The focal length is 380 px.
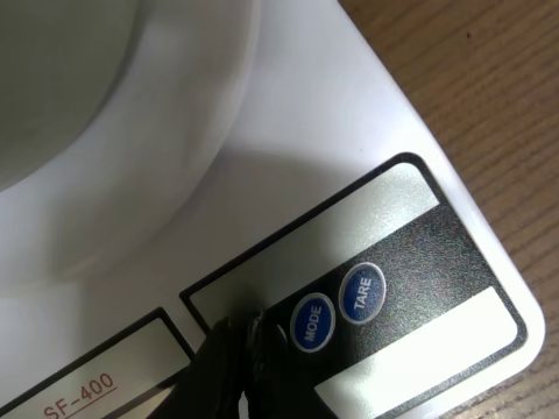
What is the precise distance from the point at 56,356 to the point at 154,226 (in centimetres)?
4.5

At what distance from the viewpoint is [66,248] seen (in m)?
0.088

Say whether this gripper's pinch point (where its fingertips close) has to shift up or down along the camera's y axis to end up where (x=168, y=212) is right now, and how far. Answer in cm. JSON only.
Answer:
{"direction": "up", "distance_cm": 3.3}

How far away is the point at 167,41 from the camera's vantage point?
83 mm

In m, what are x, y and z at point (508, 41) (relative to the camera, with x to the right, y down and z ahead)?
(0.064, -0.048, 0.112)

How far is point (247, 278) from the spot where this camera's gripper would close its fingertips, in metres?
0.017

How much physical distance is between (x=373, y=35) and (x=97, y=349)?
117mm

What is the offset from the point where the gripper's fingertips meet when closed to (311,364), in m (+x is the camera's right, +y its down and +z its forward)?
(0.017, 0.005, 0.001)

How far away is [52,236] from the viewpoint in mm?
87

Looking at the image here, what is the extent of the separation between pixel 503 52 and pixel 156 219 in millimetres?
106

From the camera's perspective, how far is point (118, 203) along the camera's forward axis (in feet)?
0.288

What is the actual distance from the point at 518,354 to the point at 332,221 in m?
0.056

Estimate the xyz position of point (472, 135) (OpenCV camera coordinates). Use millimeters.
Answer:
(54, -21, 112)

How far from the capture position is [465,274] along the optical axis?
0.309 feet

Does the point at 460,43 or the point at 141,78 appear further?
the point at 460,43

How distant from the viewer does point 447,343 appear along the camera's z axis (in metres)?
0.096

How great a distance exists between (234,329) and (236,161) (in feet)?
0.134

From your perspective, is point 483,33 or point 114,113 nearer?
point 114,113

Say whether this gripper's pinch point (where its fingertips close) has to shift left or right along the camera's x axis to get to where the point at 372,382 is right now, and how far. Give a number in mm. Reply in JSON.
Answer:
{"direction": "right", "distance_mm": 32}

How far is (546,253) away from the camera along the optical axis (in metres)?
0.110

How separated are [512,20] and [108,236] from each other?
0.410ft

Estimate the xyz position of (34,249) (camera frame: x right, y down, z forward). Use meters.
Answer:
(-0.060, 0.010, 0.088)

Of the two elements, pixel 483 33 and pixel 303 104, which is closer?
pixel 303 104

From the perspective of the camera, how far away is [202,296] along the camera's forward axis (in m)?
0.093

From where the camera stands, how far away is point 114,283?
92 mm
